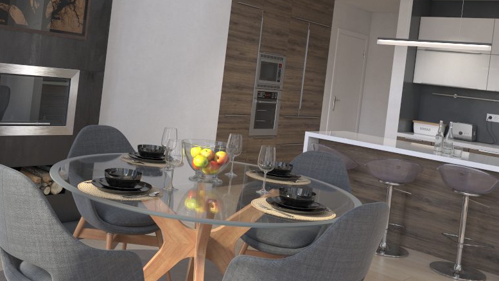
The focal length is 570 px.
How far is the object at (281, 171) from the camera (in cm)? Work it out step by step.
Edges: (268, 171), (296, 178)
True size: about 15.5 cm
Size in the image = sqrt((296 - 268)^2 + (178 - 171)^2) = 29 px
Distance from the camera = focal length * true size / size in the image = 570 * 15.5 / 29 = 304.7 cm
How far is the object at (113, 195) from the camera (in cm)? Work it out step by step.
Edges: (77, 187), (161, 195)
True size: about 35.9 cm
Size in the image = sqrt((161 - 77)^2 + (195 - 187)^2) = 84 px
Distance from the camera = focal length * true size / size in the image = 570 * 35.9 / 84 = 243.6 cm
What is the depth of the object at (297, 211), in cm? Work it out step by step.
Edges: (253, 206), (332, 210)
True size: about 33.5 cm
Size in the image = sqrt((332 - 253)^2 + (210 - 206)^2) = 79 px
Distance from the camera = focal length * true size / size in the image = 570 * 33.5 / 79 = 241.7 cm
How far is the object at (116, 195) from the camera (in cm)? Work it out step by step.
Edges: (77, 187), (161, 195)
True size: about 35.8 cm
Size in the image = sqrt((161 - 77)^2 + (195 - 187)^2) = 84 px
Distance from the camera = focal length * true size / size in the image = 570 * 35.8 / 84 = 242.9 cm
